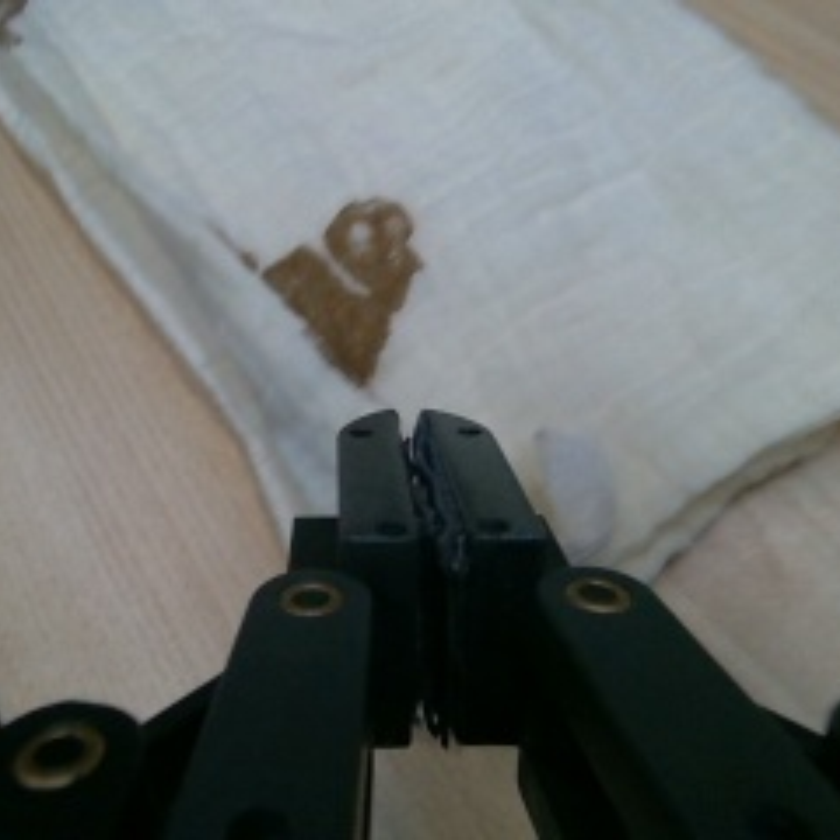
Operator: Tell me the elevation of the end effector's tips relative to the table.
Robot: Roughly 1.0 in.
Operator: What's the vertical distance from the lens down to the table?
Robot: Roughly 5.0 in.
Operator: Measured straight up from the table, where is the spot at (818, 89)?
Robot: Roughly 0.0 in.
